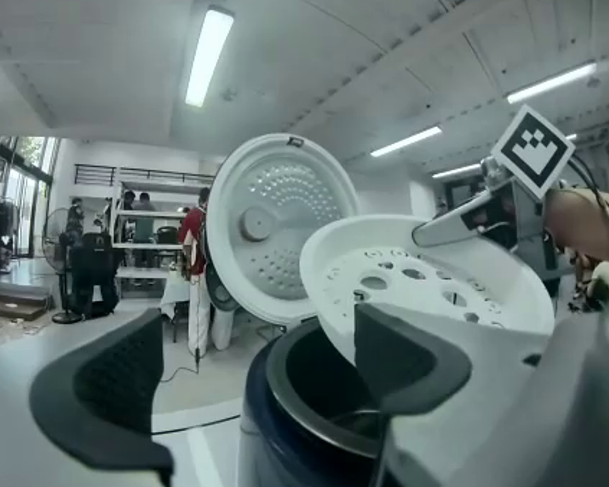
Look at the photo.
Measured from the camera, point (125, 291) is 2.56 m away.
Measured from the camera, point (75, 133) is 1.76 m away.
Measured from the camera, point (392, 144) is 3.15 m away.
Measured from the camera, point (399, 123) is 3.17 m away.
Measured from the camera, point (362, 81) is 2.10 m away.
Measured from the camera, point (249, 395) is 0.16 m away.
